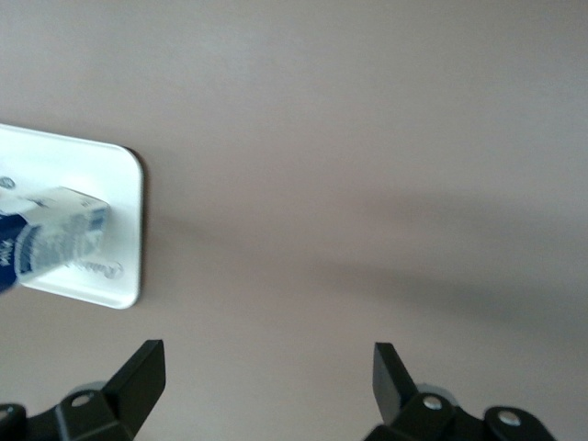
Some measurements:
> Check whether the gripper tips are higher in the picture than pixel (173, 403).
yes
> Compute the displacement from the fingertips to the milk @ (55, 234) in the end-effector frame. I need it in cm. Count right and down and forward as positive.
(-25.1, -2.0, +22.8)
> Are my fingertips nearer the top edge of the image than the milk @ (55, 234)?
no
